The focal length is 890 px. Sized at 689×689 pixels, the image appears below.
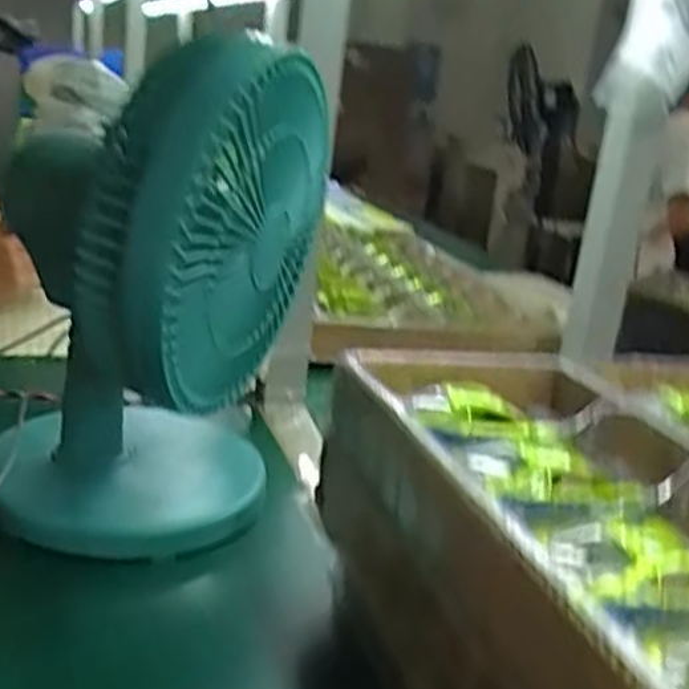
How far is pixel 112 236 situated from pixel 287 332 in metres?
0.363

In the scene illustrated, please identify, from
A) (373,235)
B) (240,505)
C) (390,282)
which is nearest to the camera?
(240,505)

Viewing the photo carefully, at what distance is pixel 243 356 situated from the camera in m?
0.601

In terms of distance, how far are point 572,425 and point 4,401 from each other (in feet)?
1.555

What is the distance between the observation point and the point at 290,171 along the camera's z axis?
57.2 centimetres

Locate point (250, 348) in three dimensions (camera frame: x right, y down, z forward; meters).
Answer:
(-0.064, 0.003, 0.604)

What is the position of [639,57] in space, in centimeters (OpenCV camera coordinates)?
(28.4, -27.6, 86.7)

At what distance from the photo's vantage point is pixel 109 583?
0.531m

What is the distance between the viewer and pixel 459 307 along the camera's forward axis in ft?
3.911

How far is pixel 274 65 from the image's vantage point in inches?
20.62

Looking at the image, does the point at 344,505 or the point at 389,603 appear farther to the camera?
the point at 344,505

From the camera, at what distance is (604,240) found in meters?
0.937

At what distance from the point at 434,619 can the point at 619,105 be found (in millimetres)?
672

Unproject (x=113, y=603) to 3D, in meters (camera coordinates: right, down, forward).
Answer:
(-0.140, 0.156, 0.529)

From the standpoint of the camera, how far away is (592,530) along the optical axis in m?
0.368

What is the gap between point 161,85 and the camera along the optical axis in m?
0.474

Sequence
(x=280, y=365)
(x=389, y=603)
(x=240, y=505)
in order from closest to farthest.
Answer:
(x=389, y=603)
(x=240, y=505)
(x=280, y=365)

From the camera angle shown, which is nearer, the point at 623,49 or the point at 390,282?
the point at 623,49

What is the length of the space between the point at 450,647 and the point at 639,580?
0.079 meters

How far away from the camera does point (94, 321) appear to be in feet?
1.713

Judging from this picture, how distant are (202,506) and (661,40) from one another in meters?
0.627

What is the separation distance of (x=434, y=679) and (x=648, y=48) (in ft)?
2.286

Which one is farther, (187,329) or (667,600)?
(187,329)
